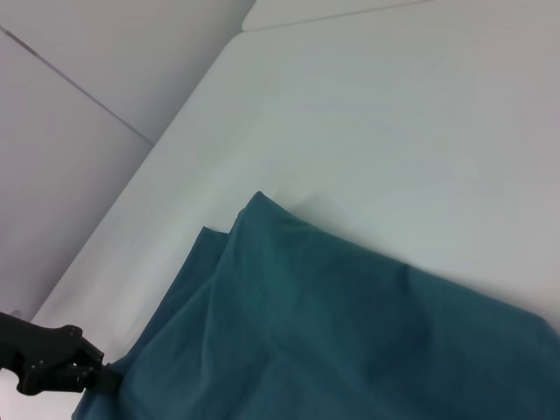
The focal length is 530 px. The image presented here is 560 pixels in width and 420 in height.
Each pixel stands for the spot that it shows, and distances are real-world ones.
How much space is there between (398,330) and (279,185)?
213 millimetres

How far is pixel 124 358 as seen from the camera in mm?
502

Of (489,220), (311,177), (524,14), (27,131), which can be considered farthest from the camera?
(27,131)

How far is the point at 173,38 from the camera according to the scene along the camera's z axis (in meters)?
0.775

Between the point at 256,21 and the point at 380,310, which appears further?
the point at 256,21

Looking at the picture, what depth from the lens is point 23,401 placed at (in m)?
0.615

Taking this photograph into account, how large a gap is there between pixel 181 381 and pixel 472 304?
0.782 ft

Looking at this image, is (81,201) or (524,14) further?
(81,201)

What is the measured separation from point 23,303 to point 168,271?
12.05 inches

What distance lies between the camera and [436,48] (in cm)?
44.1

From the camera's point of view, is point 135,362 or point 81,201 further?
point 81,201

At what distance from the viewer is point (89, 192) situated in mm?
764

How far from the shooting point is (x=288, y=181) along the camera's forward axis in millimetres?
484

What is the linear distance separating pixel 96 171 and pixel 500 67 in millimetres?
572

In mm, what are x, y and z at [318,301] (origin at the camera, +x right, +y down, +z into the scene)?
(23, 61, 359)

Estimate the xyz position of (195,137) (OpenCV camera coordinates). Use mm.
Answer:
(-116, -96, 684)

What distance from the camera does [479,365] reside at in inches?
10.62

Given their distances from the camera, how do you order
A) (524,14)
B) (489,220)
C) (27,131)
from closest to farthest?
(489,220) → (524,14) → (27,131)

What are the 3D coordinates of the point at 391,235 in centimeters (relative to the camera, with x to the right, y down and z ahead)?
(7.3, 1.6, 36.2)

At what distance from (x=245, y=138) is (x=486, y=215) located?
0.325m

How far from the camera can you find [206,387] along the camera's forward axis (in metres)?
0.395

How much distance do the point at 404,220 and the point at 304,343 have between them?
0.349 ft

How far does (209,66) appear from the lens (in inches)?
31.98
